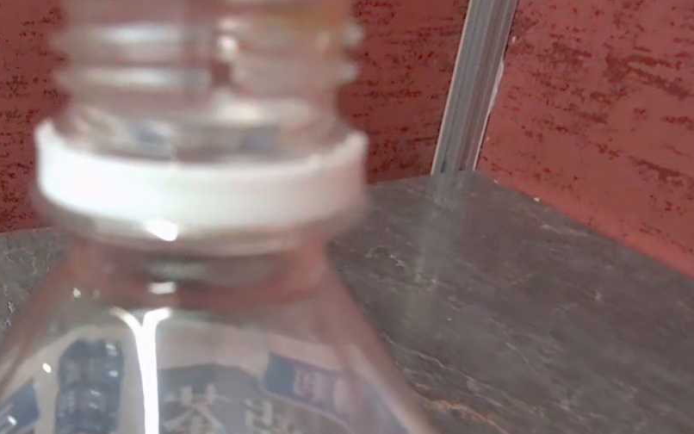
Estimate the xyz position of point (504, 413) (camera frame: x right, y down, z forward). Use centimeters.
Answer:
(8.4, 10.5, 35.3)

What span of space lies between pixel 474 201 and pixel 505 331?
223mm

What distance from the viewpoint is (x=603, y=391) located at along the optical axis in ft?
1.270

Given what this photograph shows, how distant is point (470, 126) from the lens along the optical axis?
74.6cm

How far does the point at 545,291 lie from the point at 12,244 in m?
0.424

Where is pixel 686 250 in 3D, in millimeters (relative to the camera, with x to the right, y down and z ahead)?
(267, 34, 588)

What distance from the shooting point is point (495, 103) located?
742 mm

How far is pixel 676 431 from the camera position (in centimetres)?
36.5

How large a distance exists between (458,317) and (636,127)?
274mm

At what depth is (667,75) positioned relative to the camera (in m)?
0.595

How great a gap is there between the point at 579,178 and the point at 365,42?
0.793 feet

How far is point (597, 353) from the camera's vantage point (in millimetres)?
425

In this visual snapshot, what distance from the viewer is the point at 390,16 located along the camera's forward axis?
0.668 m

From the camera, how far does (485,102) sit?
29.23 inches

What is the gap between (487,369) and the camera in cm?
39.0

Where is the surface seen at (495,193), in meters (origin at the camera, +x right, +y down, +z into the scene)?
(0.137, -0.016, 0.663)
